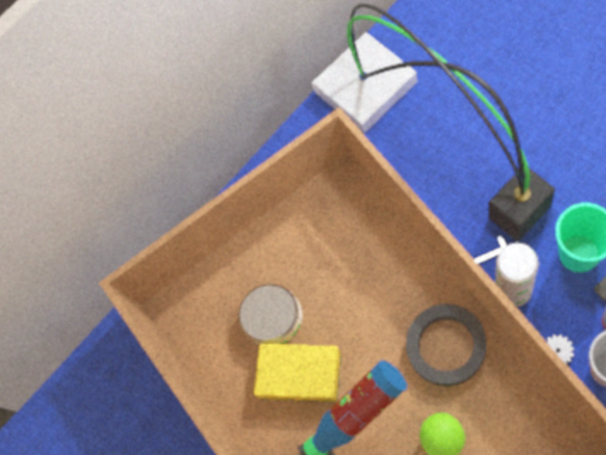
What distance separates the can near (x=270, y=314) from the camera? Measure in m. About 1.21 metres.
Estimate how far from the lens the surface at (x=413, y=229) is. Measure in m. The surface at (x=413, y=229) sits about 1.25 metres away.
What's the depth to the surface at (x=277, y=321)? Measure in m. It's about 1.20 metres away.
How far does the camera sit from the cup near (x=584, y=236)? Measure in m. Looks like 1.19 metres.
